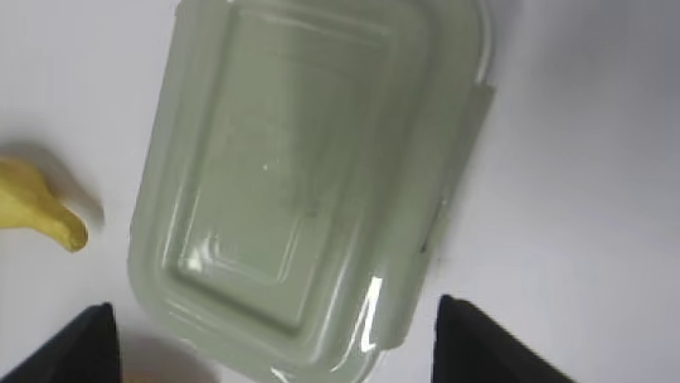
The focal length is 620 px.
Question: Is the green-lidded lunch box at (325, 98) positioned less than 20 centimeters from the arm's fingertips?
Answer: yes

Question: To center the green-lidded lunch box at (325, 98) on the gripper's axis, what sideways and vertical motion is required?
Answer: 1.7 centimeters right, 2.9 centimeters up

